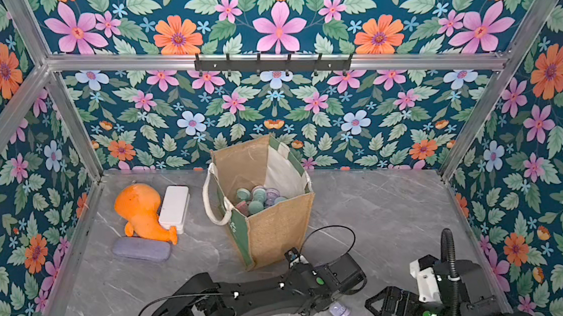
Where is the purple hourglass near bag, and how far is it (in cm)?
(272, 193), 106.9 cm
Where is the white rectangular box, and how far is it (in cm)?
(174, 203), 108.9 cm
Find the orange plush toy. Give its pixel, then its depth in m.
(138, 204), 1.041 m
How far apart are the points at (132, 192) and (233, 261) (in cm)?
35.4
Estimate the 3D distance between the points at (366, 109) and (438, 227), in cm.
41.3
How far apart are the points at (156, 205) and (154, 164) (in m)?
0.229
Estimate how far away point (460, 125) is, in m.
1.126
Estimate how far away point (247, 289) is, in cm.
55.8
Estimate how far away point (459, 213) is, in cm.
118.3
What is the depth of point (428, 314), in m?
0.610
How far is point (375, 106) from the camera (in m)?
1.081
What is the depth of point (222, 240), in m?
1.063
